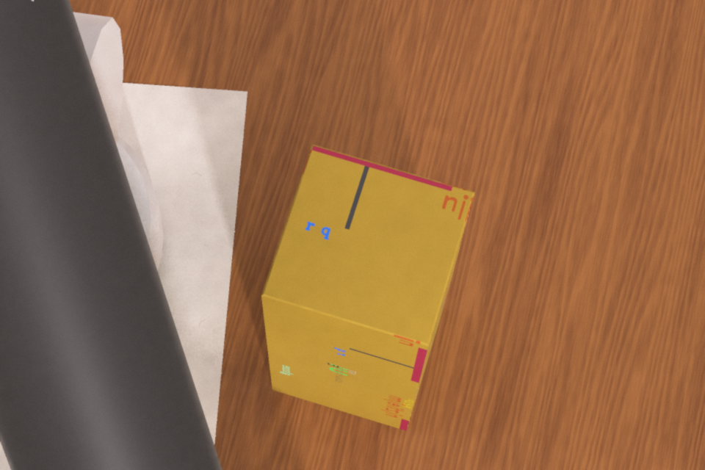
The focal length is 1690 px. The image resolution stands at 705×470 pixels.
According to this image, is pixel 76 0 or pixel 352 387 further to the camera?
pixel 76 0

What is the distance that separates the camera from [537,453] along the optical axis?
900 mm

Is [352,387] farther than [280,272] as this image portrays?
Yes

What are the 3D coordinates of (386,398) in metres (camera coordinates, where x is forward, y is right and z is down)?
(0.842, 0.017, 0.082)

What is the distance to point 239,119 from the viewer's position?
37.56 inches

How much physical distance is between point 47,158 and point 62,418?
101 millimetres

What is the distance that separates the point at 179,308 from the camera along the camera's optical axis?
920mm

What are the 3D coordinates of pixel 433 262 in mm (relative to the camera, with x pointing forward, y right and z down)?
(734, 35, 12)

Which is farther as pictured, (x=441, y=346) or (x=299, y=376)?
(x=441, y=346)

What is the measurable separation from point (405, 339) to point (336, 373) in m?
0.107

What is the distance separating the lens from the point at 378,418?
893mm

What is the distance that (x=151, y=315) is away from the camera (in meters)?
0.644

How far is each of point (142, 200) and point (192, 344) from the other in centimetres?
8.3

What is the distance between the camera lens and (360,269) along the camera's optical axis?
732 millimetres

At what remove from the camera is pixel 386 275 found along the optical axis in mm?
732

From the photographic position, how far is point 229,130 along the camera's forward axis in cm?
95.2

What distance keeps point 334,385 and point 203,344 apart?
0.320ft
